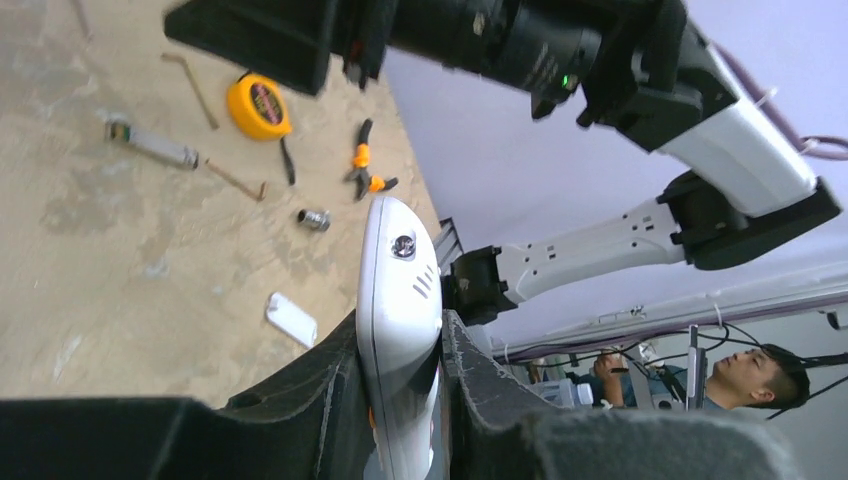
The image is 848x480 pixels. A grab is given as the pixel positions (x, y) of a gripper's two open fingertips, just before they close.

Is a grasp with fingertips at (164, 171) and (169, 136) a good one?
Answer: Yes

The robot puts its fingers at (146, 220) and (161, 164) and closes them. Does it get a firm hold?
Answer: No

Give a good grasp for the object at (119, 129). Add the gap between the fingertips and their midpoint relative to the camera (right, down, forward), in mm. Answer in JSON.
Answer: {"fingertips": [[154, 172], [156, 126]], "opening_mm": 36, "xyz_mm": [-192, -66, 297]}

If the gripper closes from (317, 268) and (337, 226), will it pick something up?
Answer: No

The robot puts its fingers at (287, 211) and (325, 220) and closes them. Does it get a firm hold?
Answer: Yes

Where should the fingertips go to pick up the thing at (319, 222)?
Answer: [[306, 204], [311, 241]]

